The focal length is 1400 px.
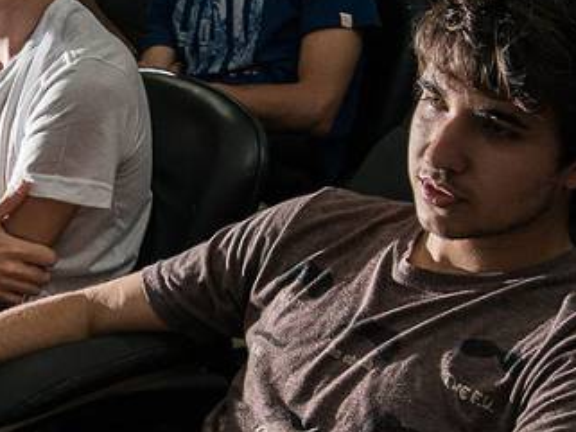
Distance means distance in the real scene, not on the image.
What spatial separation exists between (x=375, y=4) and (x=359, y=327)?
139 centimetres

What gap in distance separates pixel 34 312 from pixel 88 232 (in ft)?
0.86

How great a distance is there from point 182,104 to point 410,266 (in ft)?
1.75

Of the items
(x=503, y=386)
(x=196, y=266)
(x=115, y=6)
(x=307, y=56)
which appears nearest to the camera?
(x=503, y=386)

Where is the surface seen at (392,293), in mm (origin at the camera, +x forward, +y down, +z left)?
(1487, 81, -108)

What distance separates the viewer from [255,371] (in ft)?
5.03

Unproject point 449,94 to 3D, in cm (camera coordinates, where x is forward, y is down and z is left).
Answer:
(144, -12, -16)

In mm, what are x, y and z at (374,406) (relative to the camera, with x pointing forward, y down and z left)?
(1400, 188, -84)

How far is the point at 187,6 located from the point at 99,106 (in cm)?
121

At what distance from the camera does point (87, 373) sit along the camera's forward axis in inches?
61.3

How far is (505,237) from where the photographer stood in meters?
1.45

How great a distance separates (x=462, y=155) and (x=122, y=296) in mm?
476

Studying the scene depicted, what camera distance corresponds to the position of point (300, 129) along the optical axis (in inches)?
106

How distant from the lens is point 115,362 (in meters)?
1.58

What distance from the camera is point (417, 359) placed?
4.62 ft

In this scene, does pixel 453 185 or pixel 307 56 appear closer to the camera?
pixel 453 185

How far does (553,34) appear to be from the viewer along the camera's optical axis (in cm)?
137

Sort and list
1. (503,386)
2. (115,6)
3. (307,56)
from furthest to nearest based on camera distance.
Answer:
(115,6) → (307,56) → (503,386)

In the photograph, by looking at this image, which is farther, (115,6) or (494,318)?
(115,6)

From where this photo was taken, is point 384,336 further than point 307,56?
No

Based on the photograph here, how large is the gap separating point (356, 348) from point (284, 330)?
0.10 m

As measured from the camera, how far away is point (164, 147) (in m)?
1.92

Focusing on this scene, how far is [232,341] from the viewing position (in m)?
1.72
